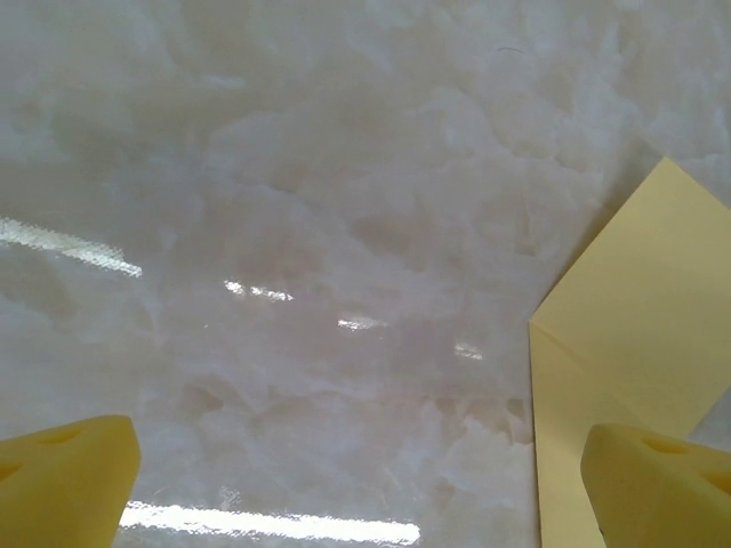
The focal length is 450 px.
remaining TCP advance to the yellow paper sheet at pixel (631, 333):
12.1 centimeters
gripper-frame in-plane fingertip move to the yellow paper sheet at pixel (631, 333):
right: 13.5 centimeters, then down: 5.2 centimeters
